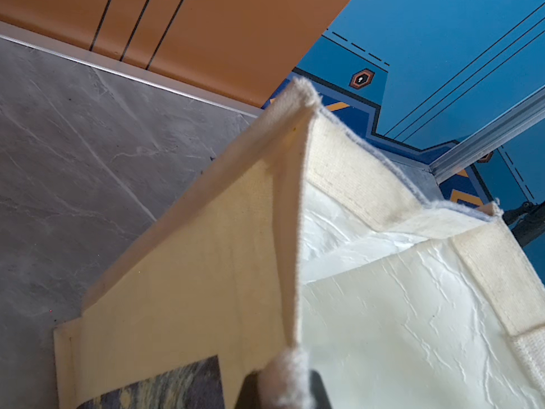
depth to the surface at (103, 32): 47.1 cm
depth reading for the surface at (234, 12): 49.0 cm
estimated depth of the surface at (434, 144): 93.7 cm
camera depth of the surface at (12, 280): 30.6 cm
